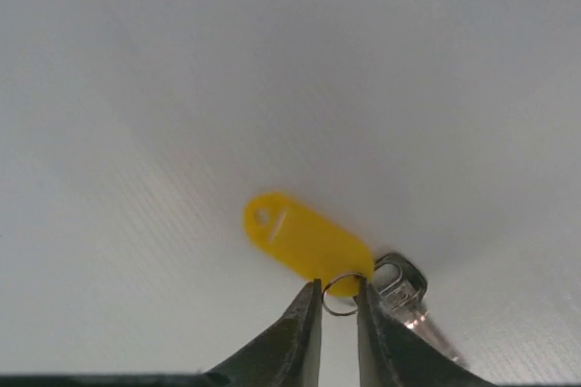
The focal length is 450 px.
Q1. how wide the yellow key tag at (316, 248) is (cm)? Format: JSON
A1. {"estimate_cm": 2.2}

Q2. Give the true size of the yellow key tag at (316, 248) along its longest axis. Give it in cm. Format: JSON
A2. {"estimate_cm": 4.4}

